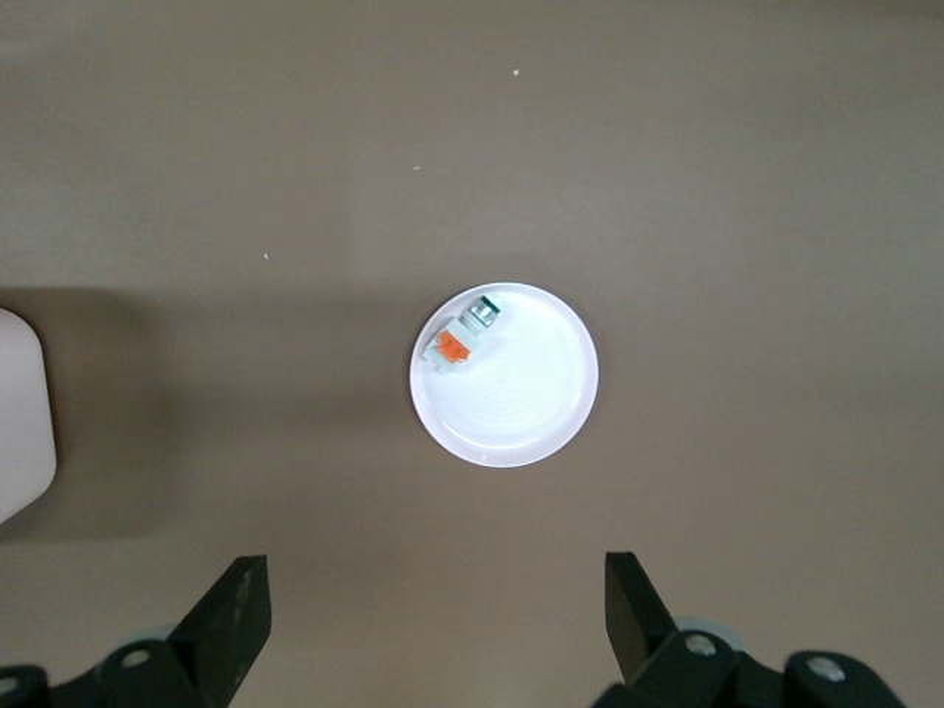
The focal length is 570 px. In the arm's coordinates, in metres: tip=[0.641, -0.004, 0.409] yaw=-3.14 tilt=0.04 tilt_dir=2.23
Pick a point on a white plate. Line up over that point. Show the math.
White plate: pixel (512, 404)
Spot straight below the gripper: (451, 360)
Gap right in the picture ≈ 0.062 m
Gap up in the picture ≈ -0.050 m
Picture right, in the arm's axes = (cos(yaw), sin(yaw)) = (cos(-3.14), sin(-3.14)) = (-1.000, -0.002)
Picture up, in the arm's axes = (-sin(yaw), cos(yaw)) = (0.002, -1.000)
Move = gap right × picture right + gap up × picture up = 0.062 × (-1.000, -0.002) + (-0.050) × (0.002, -1.000) = (-0.062, 0.050) m
New position = tip + move = (0.641, -0.004) + (-0.062, 0.050) = (0.579, 0.046) m
Length of the move = √((-0.062)² + 0.050²) = 0.080 m
Lined up before the move (within 0.02 m)? 0.080 ≥ 0.02, so no
